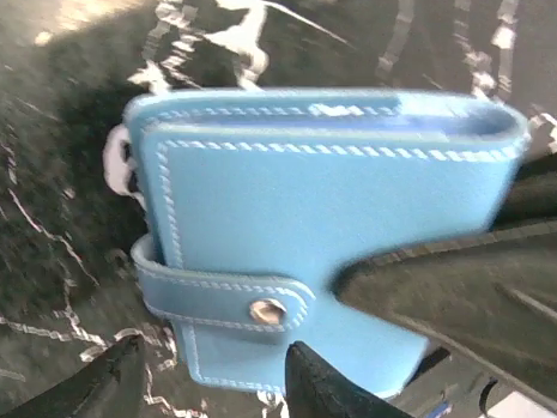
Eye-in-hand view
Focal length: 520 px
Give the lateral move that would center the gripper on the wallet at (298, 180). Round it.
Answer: 2 centimetres right
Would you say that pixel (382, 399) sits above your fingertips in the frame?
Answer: no
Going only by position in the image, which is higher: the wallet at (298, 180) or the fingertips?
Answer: the wallet at (298, 180)
